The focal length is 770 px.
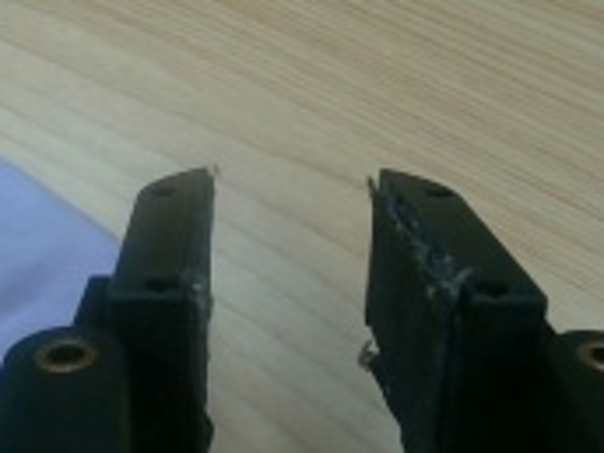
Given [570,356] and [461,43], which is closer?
[570,356]

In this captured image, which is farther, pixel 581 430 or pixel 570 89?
pixel 570 89

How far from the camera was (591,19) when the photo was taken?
203 millimetres

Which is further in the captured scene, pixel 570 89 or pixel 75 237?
pixel 570 89

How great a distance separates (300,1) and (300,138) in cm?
4.3

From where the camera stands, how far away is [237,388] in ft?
0.464

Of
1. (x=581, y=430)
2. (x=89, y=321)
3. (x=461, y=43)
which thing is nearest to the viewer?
(x=581, y=430)

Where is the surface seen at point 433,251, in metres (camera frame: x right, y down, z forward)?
(0.014, 0.003, 0.083)

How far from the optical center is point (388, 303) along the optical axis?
9.4 centimetres

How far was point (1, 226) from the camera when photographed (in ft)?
0.482

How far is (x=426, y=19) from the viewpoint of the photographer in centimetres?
19.5

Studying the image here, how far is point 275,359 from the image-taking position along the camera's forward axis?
0.145 metres

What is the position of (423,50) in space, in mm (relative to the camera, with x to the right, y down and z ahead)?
(29, -43, 189)

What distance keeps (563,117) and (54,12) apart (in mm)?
124

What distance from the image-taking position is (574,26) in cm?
20.0

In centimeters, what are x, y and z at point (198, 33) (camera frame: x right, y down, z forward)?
(-2.5, -4.7, 18.2)

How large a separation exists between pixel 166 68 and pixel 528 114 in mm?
85

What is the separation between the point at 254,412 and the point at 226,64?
8.2 cm

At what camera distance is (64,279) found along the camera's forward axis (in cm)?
13.9

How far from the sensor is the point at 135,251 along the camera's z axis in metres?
0.083

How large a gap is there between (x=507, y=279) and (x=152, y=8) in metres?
0.135

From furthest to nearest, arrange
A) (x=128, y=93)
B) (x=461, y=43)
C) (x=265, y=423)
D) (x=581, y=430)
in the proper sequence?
(x=461, y=43), (x=128, y=93), (x=265, y=423), (x=581, y=430)
